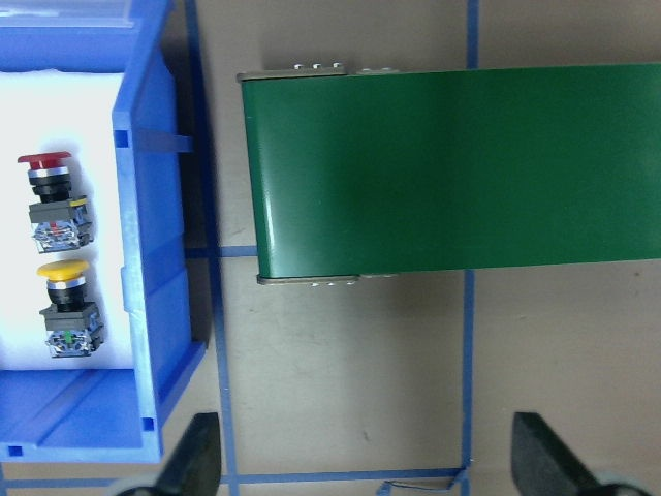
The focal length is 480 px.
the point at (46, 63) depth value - 0.38 meters
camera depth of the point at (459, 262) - 0.38 meters
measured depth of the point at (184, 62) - 0.41 meters
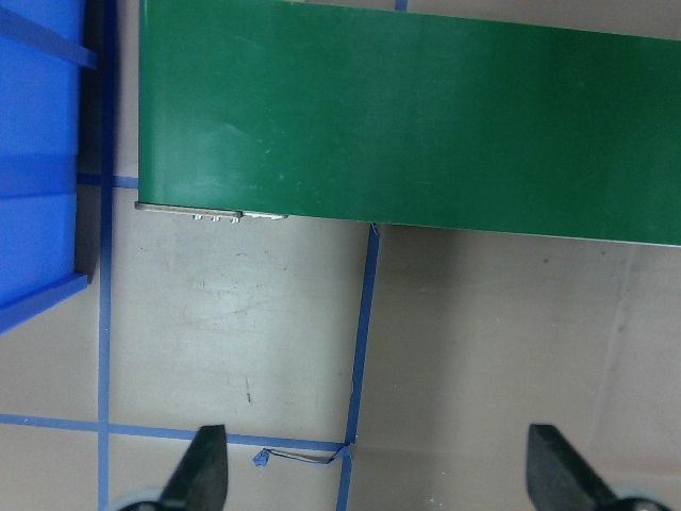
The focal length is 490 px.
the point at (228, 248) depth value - 0.45 meters
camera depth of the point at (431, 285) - 0.46 meters
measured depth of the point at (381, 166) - 0.37 meters
